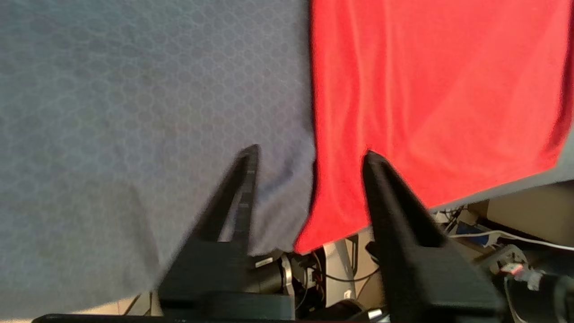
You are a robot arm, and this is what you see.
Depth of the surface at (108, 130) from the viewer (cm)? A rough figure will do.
Somewhere near 14 centimeters.
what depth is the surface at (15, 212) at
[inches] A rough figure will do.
5 inches.
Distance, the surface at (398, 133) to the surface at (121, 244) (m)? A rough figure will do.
About 0.22 meters apart.
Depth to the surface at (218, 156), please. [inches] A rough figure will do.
The camera is 7 inches from the surface at (218, 156).
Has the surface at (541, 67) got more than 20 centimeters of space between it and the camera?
yes
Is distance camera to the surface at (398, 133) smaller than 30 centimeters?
yes
